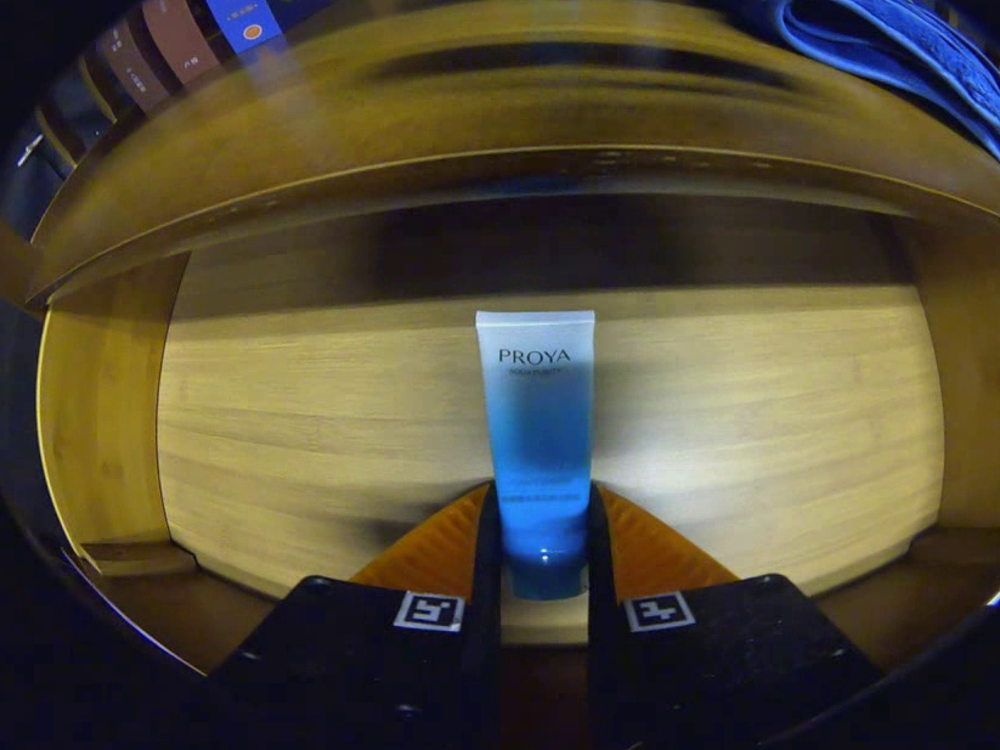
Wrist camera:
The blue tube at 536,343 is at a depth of 11 cm.
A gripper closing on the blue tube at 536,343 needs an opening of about 3 cm.
